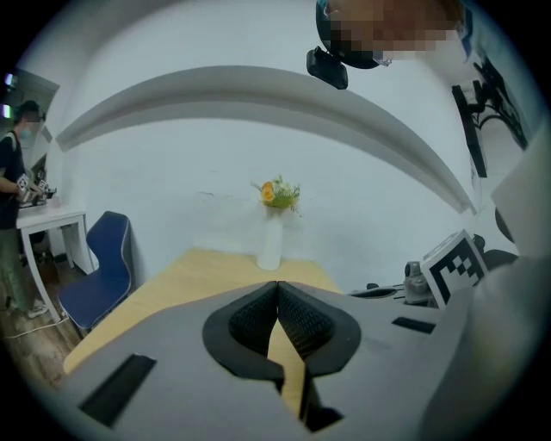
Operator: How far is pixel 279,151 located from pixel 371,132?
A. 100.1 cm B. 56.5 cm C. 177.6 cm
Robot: B
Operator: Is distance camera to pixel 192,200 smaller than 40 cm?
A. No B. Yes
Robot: A
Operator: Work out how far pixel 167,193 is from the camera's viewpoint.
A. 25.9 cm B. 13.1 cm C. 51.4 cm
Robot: C
